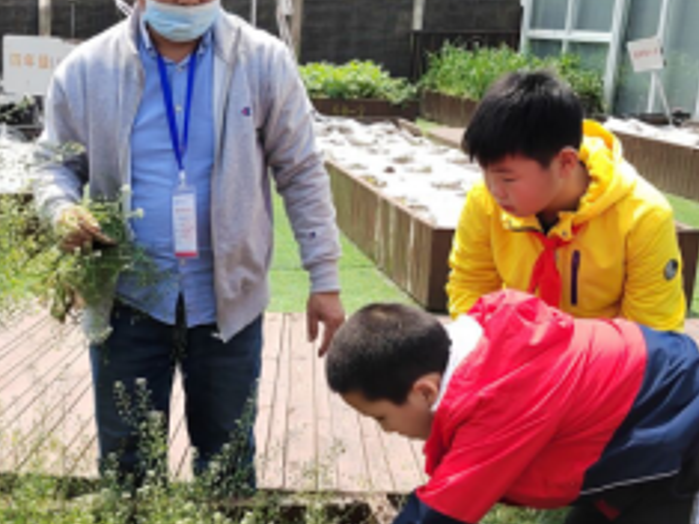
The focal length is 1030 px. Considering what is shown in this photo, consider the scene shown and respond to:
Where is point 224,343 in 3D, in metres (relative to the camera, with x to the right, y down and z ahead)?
(-0.32, 0.21, 2.62)

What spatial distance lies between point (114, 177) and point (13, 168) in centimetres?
252

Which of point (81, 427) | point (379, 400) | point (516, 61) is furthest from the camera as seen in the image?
point (516, 61)

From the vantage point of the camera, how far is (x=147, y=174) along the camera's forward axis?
2556 millimetres

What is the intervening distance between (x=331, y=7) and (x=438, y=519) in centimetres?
1525

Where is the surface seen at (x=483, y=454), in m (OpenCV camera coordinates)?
(0.23, 0.34, 1.90)

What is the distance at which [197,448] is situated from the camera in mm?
2773

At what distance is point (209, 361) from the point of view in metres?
2.63

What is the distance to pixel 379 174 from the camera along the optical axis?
7.55m

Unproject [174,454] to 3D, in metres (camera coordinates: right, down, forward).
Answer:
(-0.60, 0.66, 3.48)

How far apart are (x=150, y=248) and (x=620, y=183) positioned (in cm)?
115

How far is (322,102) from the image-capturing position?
12770 millimetres

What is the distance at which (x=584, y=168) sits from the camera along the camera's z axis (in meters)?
2.64

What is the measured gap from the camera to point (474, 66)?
13696mm

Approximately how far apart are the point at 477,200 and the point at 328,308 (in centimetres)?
51

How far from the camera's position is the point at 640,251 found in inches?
104

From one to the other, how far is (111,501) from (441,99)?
39.8 ft

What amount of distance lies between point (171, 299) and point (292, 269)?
12.8ft

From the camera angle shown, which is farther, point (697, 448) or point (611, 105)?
point (611, 105)

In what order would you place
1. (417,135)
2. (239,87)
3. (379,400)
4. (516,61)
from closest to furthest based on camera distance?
(379,400), (239,87), (417,135), (516,61)

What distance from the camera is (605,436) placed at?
2.05 m

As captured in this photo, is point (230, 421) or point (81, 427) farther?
point (81, 427)

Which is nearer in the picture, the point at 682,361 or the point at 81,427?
the point at 682,361
